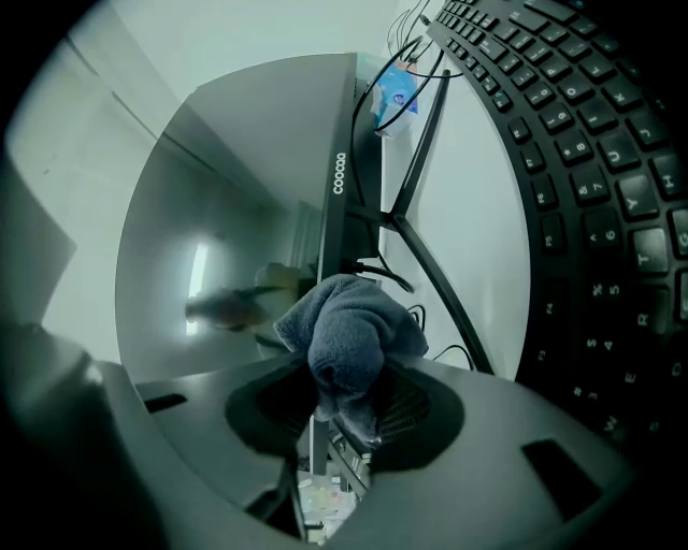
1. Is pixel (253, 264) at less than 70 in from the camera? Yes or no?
no
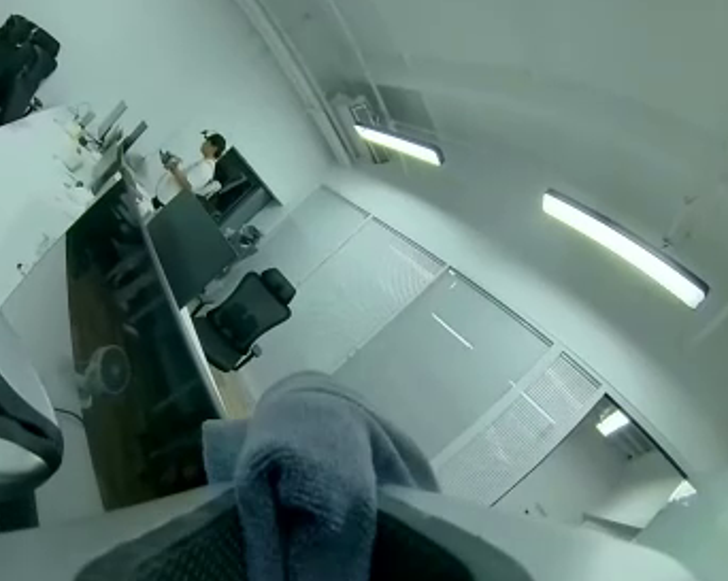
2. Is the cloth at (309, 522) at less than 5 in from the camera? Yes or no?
yes
